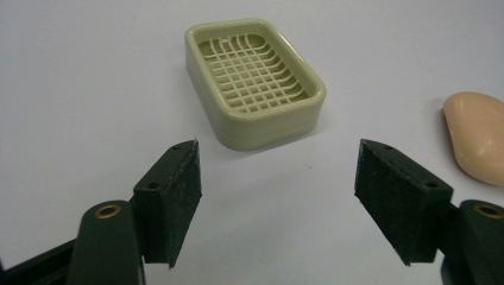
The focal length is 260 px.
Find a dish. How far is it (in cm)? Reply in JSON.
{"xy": [256, 81], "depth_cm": 21.9}
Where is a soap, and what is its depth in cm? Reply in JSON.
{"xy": [479, 137], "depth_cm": 19.1}
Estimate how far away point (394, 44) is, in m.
0.30
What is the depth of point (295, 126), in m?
0.19
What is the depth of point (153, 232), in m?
0.07
